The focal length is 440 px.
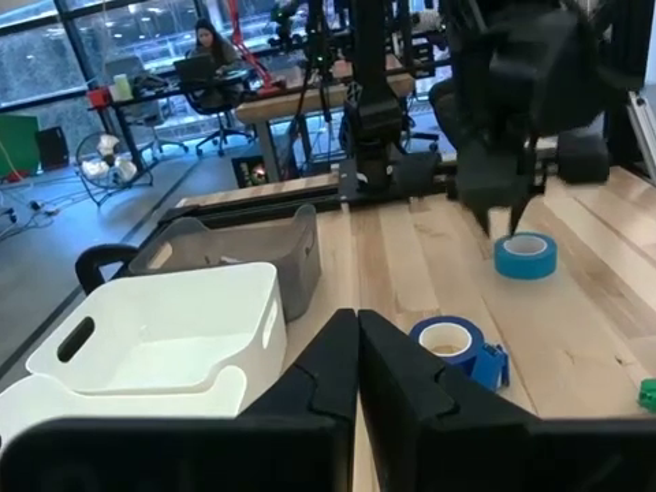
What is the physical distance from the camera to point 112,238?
10.341ft

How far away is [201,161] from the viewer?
177.99 inches

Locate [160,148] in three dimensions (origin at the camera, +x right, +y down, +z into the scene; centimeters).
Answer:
(-171.9, -100.3, 450.3)

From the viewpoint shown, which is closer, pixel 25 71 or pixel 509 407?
pixel 509 407

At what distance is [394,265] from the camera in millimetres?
537

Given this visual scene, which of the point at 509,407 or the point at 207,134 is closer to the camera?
the point at 509,407

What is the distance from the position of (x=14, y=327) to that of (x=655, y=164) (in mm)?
2778

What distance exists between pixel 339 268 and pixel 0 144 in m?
4.659

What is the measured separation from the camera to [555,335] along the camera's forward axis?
38.6cm

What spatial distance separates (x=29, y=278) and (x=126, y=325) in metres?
2.947

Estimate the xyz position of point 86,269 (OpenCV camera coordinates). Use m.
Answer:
(-0.356, 0.035, 0.642)

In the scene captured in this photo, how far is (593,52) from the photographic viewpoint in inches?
12.02

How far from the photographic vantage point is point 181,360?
0.446 m

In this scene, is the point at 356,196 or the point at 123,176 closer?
the point at 356,196

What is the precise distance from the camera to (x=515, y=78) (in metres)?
0.319

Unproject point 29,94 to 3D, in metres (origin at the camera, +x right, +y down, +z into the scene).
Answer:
(-2.999, -1.517, 4.345)

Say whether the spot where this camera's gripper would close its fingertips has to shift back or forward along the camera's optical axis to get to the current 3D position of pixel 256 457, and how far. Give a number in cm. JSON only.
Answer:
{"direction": "back", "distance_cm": 7.4}

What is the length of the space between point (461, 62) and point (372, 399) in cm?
34.7

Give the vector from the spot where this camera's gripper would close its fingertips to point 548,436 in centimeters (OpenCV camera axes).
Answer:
(1.0, -0.5, -7.4)

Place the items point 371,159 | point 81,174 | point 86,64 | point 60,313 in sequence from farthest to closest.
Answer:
point 86,64 → point 81,174 → point 60,313 → point 371,159

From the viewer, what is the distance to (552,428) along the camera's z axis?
0.036 metres

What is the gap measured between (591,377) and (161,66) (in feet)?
14.402

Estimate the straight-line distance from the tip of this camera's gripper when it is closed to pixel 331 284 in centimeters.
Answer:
41.6

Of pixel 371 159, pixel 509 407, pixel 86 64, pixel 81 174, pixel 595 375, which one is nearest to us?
pixel 509 407

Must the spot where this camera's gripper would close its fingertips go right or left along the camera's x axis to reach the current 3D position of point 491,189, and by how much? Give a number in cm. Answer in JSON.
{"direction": "right", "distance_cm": 12.7}

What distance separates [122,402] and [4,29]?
5.211m

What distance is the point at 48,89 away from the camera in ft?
14.169
